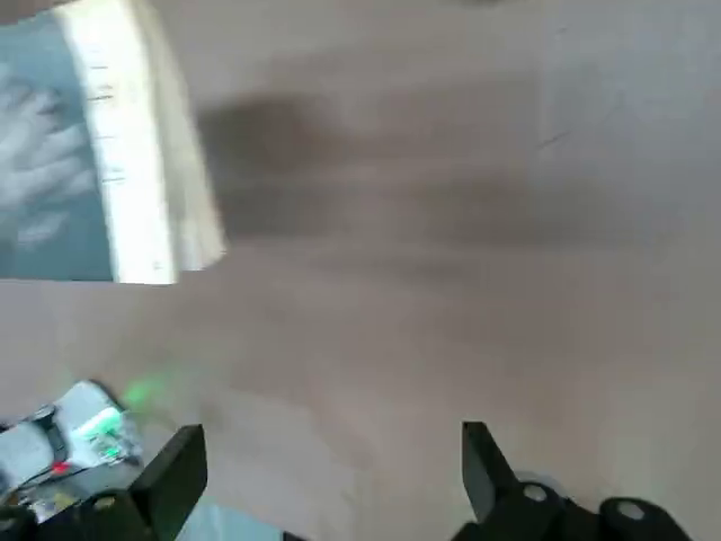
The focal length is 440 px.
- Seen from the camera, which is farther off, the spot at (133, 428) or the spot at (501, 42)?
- The spot at (133, 428)
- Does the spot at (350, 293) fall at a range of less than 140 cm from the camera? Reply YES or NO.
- YES
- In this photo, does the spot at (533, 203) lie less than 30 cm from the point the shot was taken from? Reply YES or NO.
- NO
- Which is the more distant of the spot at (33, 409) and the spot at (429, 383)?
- The spot at (33, 409)
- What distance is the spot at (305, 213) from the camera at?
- Roughly 65.5 cm
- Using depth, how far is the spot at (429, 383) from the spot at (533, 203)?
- Roughly 30.4 cm
